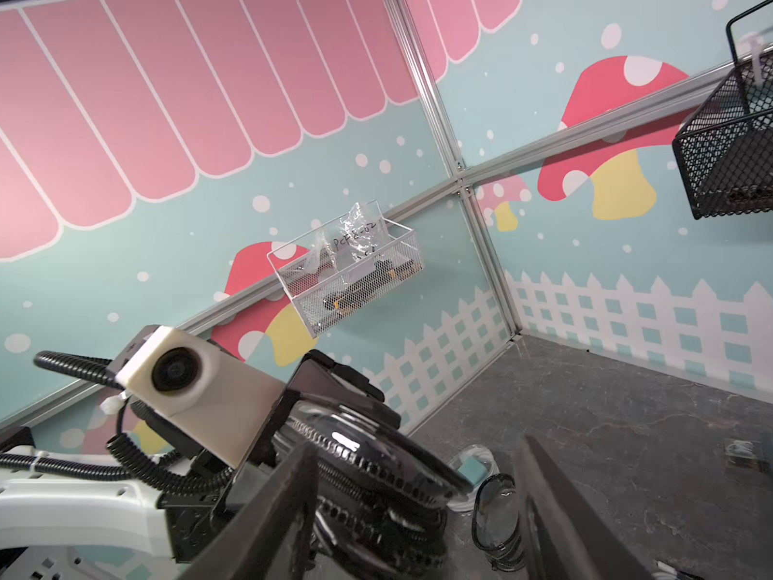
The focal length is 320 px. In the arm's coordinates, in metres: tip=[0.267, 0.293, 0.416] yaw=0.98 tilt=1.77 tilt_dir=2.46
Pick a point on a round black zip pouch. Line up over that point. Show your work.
Round black zip pouch: pixel (372, 451)
Going straight down, the gripper lands: below the picture
Offset right in the picture ≈ -0.014 m
Offset up in the picture ≈ 0.010 m
Picture right, in the arm's axes = (cos(yaw), sin(yaw)) = (cos(0.98), sin(0.98)) = (0.557, 0.830)
Picture up, in the arm's axes = (-sin(yaw), cos(yaw)) = (-0.830, 0.557)
Move = offset right · picture right + offset up · picture up = -0.014 · (0.557, 0.830) + 0.010 · (-0.830, 0.557) = (-0.016, -0.006) m
New position = tip + move = (0.267, 0.293) + (-0.016, -0.006) = (0.251, 0.287) m
Length of the move = √((-0.016)² + (-0.006)²) = 0.017 m
Lined up already (within 0.02 m)? 0.017 < 0.02, so yes
